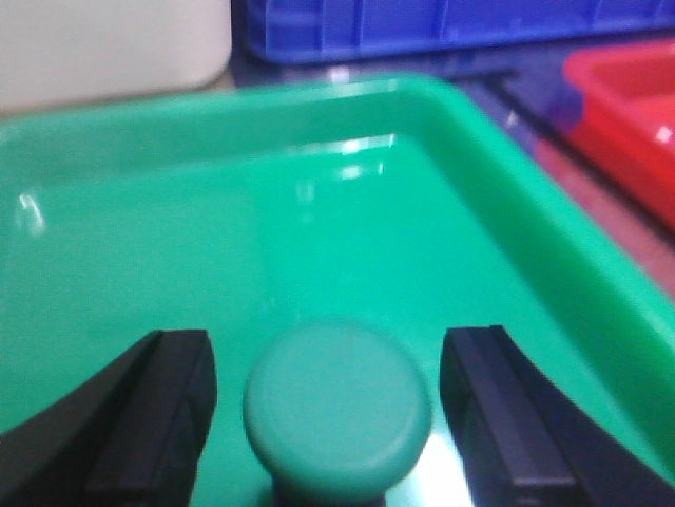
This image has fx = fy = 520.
camera depth of the point at column 203, row 407: 4 in.
the point at column 546, row 282 z-depth: 9 in.
the point at column 571, row 439 depth from viewpoint: 3 in.
the point at column 335, row 409 camera depth: 4 in.
the point at column 329, row 246 or the point at column 468, row 418 nearer camera: The point at column 468, row 418.
depth to the point at column 295, row 142: 11 in.
the point at column 329, row 246 → the point at column 335, row 409 length: 6 in.
point-to-point distance the point at column 468, row 418–the point at column 295, row 142: 9 in.
